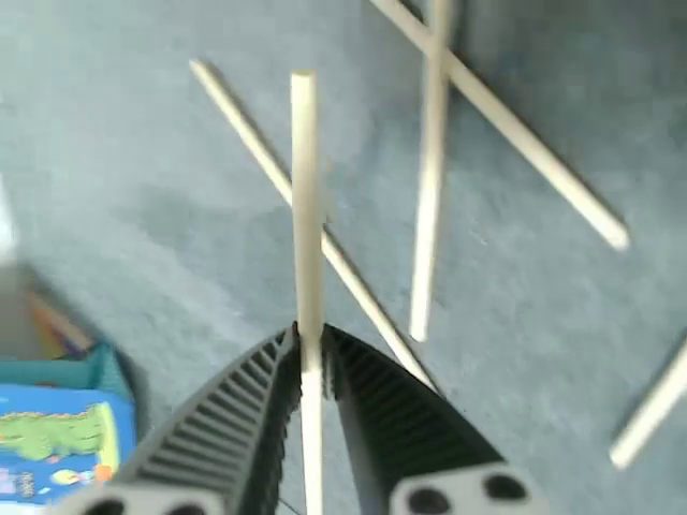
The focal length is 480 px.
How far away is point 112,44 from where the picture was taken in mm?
264

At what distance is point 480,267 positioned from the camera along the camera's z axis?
180 millimetres

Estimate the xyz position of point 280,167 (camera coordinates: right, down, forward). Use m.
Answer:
(-0.028, -0.042, 0.223)

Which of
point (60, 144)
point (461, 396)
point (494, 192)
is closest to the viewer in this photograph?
point (494, 192)

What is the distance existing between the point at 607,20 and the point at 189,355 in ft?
1.115

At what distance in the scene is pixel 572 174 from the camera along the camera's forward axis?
0.147m

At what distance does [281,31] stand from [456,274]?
0.381 feet

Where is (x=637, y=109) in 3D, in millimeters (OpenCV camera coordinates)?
(79, -40, 130)

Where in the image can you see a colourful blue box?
(54,428)

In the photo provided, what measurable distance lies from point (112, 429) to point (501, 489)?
1.326 feet

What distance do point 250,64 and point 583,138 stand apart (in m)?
0.135

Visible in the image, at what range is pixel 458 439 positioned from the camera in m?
0.087

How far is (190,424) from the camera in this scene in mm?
91

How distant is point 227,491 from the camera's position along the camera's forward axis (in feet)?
0.253

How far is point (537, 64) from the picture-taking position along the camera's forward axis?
140mm

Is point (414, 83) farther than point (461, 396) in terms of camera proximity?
No

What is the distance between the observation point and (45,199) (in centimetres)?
42.3

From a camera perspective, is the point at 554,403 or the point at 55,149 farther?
the point at 55,149

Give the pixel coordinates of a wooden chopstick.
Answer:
(304,193)
